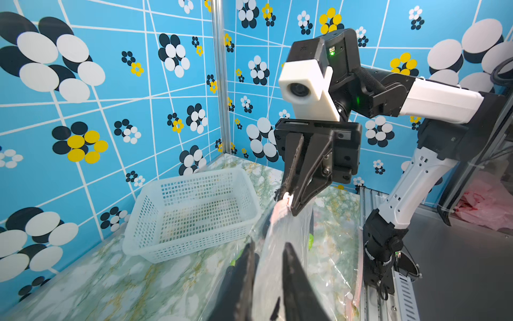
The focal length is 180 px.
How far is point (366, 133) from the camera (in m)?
0.742
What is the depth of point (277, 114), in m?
0.878
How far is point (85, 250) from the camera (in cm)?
53.5
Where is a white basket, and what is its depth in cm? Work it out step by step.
Location: (195, 212)
Edge pixels: (177, 177), (197, 250)
Size in pixels = sqrt((197 - 177)^2 + (250 - 177)^2) = 76 px
Real size ≈ 25.6 cm
Distance from the camera = focal length * real size / size in pixels = 180 * 25.6 / 76 = 60.6 cm
